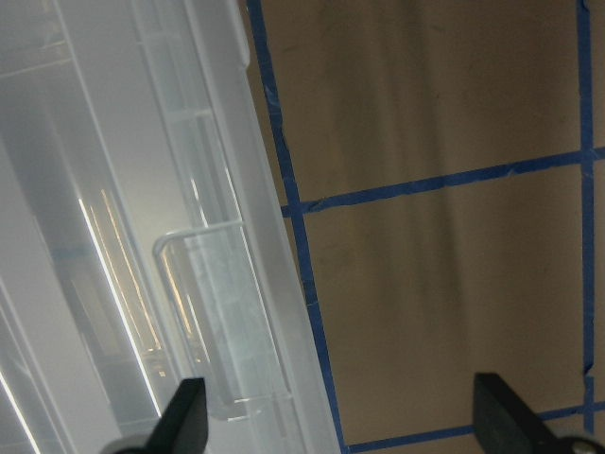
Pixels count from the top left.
The distance from the camera to the spot at (290, 197) is 0.353 meters.
The distance between the lens and the spot at (234, 48) is 0.206 meters.
The real-world distance between the spot at (380, 219) and the spot at (290, 197) is approximately 0.076 meters.
Between the spot at (428, 337) and the spot at (234, 48), the distance is 0.295 meters.
distance from the spot at (278, 131) to the spot at (527, 158) is roughly 0.200 meters
From where the picture was taken, the spot at (428, 337) is about 0.389 meters away.
